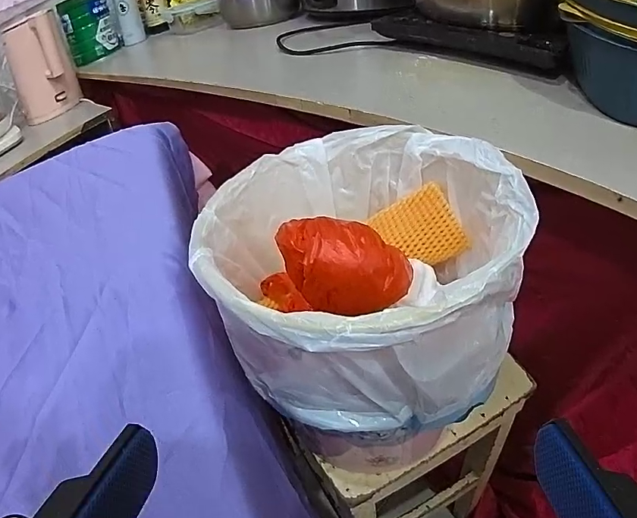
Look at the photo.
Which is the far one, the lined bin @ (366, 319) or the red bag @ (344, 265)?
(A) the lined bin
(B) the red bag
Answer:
B
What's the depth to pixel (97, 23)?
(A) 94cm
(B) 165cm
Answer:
A
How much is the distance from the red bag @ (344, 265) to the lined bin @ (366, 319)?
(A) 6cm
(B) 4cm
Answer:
A
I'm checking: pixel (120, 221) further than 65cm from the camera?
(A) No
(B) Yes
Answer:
A
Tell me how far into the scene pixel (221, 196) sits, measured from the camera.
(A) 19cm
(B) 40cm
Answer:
B
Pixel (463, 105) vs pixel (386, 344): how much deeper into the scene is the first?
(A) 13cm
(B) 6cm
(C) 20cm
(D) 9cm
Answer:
C
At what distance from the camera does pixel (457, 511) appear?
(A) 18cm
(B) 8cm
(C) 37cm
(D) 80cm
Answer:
D
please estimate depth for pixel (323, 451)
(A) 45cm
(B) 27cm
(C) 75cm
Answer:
A
